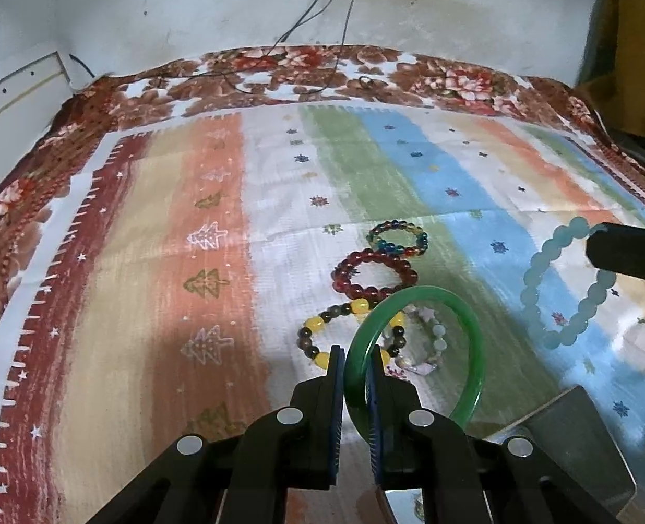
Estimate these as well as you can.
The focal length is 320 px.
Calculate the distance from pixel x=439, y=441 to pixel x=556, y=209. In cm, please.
51.9 cm

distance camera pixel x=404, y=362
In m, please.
0.230 m

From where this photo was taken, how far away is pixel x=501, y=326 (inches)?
10.2 in

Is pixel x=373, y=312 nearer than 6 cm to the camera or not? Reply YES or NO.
NO

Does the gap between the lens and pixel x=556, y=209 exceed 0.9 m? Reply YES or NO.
NO

